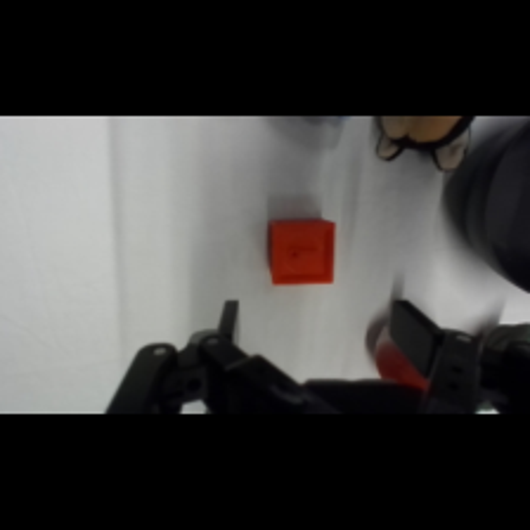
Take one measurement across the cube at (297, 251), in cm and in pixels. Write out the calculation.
Actual span ≈ 5.7 cm
Endpoints: (268, 251), (332, 251)
Apparent span = 332 - 268 = 64 px
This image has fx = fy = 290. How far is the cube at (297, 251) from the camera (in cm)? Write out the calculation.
Distance = focal length * actual span / apparent span = 290 * 5.7 / 64 = 25.8 cm
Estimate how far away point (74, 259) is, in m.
0.305
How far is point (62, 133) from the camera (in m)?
0.277
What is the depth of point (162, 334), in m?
0.325
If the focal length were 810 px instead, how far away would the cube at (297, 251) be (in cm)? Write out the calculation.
Distance = focal length * actual span / apparent span = 810 * 5.7 / 64 = 72.1 cm
